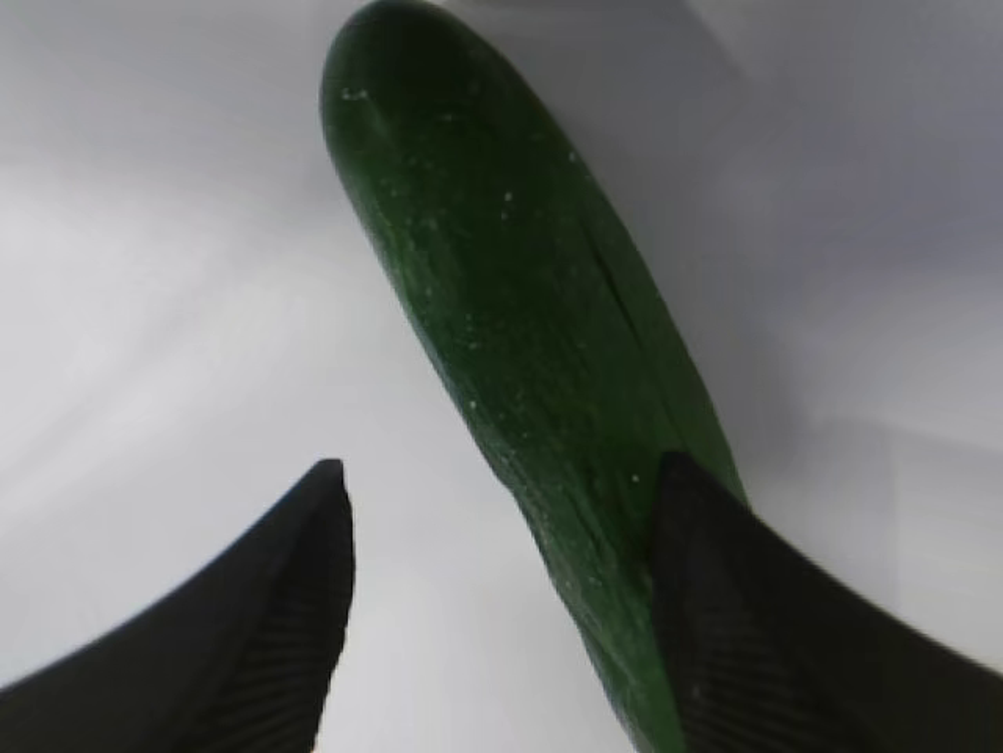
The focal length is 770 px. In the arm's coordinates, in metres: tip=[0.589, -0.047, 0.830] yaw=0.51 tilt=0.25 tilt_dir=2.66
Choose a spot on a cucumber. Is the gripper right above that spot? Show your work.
Cucumber: at (517, 360)
Spot straight below the gripper: (526, 409)
Error right in the picture ~ 0.003 m
Error up in the picture ~ 0.024 m
Picture right, in the arm's axes = (cos(yaw), sin(yaw)) = (cos(0.51), sin(0.51)) = (0.873, 0.488)
Picture up, in the arm's axes = (-sin(yaw), cos(yaw)) = (-0.488, 0.873)
Move = error right * picture right + error up * picture up = 0.003 * (0.873, 0.488) + 0.024 * (-0.488, 0.873) = (-0.009, 0.022) m
New position = tip + move = (0.589, -0.047) + (-0.009, 0.022) = (0.580, -0.025) m
Length of the move = sqrt((-0.009)**2 + 0.022**2) = 0.024 m
Lined up (within 0.02 m)? 0.024 >= 0.02, so no
